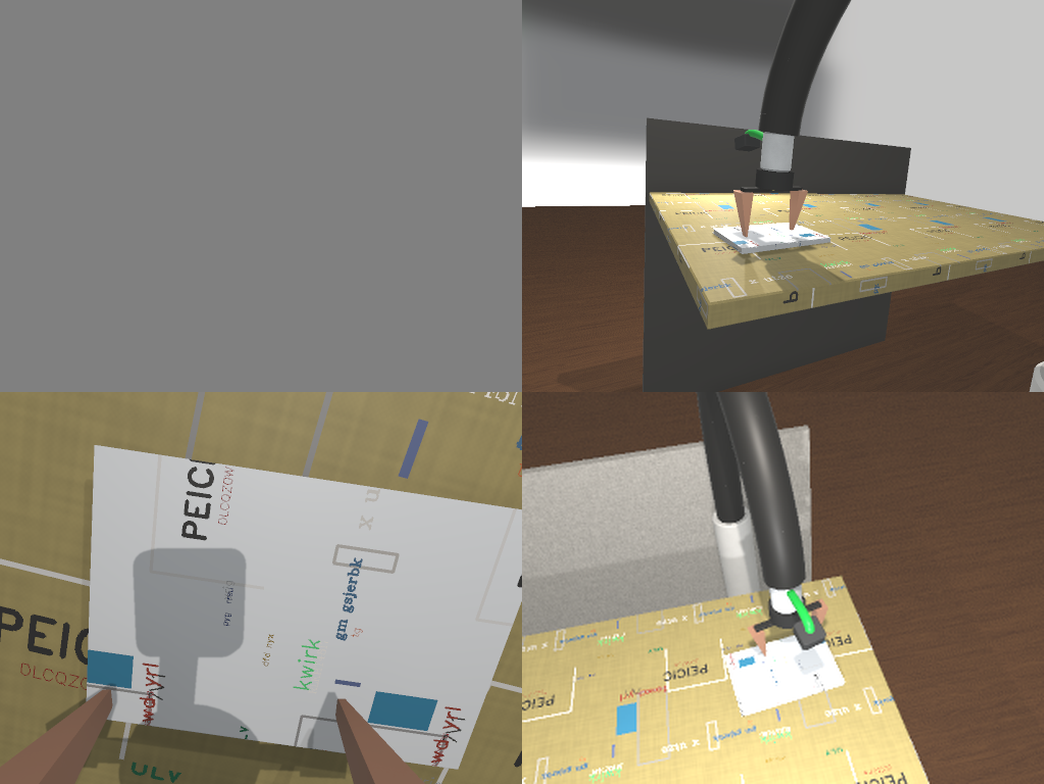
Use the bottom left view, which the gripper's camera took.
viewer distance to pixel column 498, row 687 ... 183 mm
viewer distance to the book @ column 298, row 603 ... 158 mm
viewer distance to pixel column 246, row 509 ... 146 mm
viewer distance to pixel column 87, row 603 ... 166 mm
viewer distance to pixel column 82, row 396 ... 140 mm
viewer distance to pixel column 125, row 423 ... 144 mm
